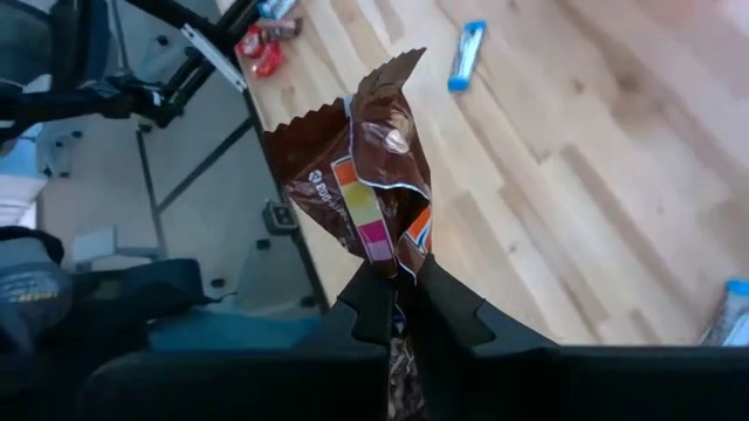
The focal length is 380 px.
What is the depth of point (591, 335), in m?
0.402
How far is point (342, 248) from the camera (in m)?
0.591
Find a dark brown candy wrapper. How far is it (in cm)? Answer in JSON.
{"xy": [346, 158], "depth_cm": 8.4}
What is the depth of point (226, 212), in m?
2.075
